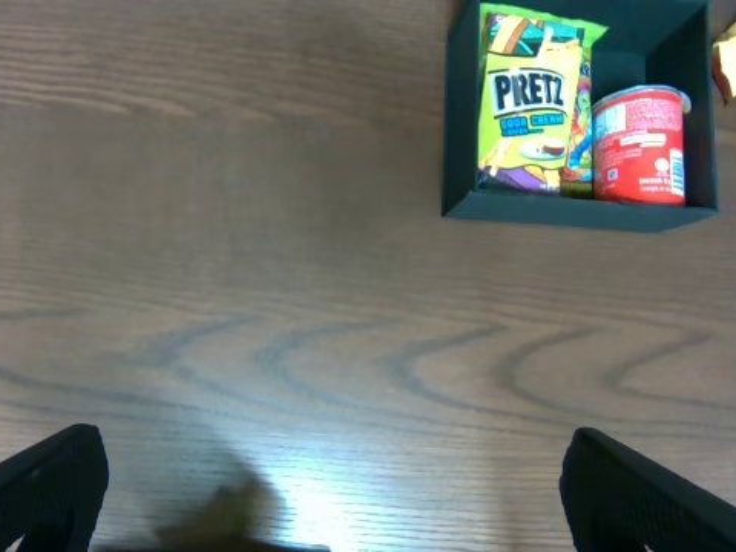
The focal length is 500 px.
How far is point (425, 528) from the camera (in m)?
0.421
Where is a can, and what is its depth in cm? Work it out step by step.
Location: (638, 115)
Edge pixels: (637, 201), (642, 86)
Size in the image = √((642 - 637)² + (201 - 86)²) = 115 px
True size ≈ 9.6 cm
Depth = focal length × true size / size in the image = 500 × 9.6 / 115 = 41.7 cm
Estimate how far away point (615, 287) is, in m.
0.460
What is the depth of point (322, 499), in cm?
41.9
